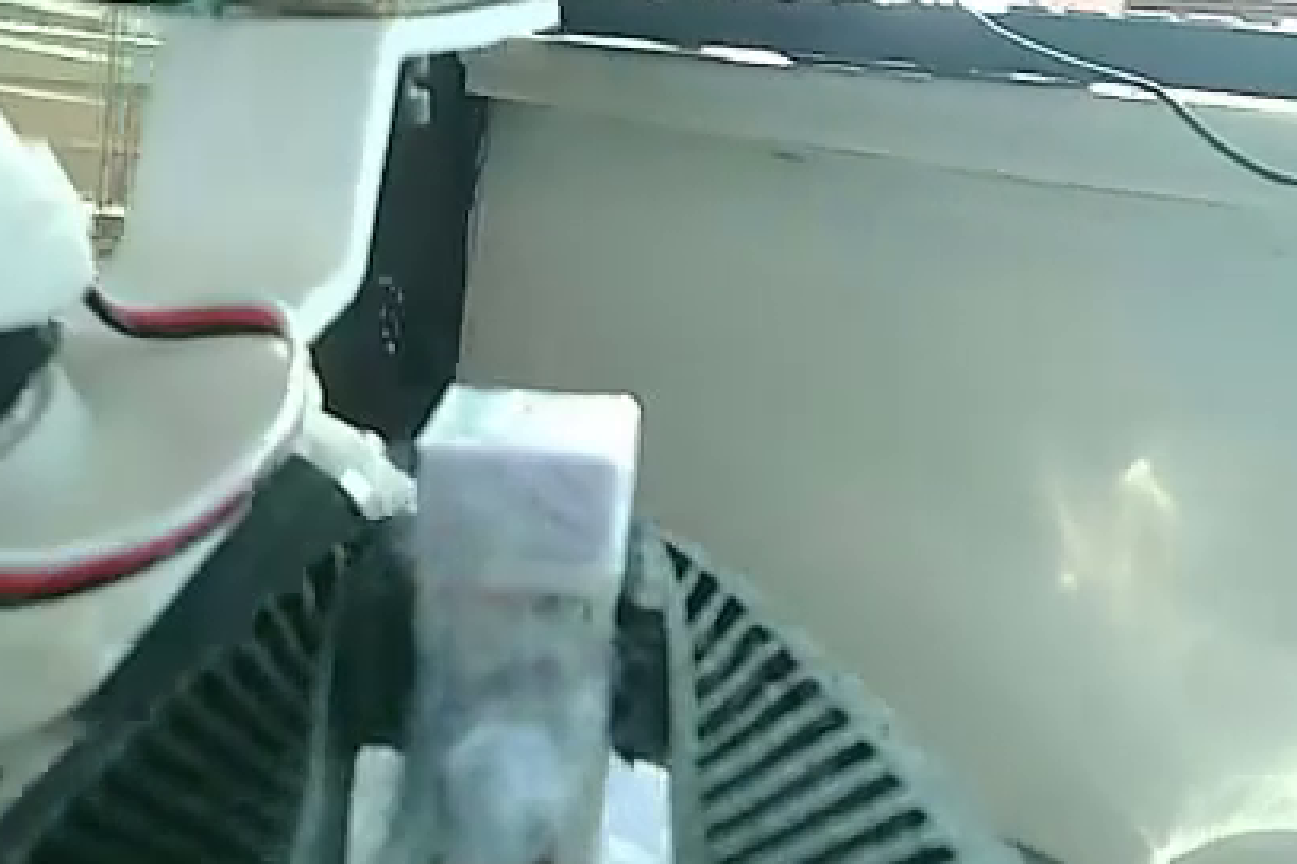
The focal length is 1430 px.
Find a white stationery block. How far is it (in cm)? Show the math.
Position in the image: (524, 483)
Edge pixels: (409, 715), (609, 731)
Size in the image = √((609 - 409)² + (731 - 715)²) = 201 px
Real size ≈ 1.6 cm
Distance = focal length × real size / size in the image = 1430 × 1.6 / 201 = 11.4 cm
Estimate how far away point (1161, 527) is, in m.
0.478
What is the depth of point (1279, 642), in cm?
45.0
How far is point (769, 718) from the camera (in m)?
0.102
